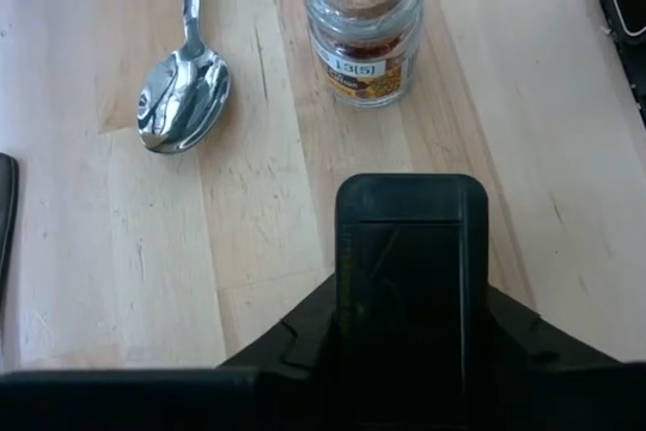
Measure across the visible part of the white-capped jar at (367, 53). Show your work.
Actual size ≈ 3.5 cm
Edge pixels: (317, 53), (415, 53)
Size in the image = 415 − 317 = 98 px
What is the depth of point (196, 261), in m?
0.160
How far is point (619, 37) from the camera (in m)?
0.157
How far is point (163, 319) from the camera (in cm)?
15.7
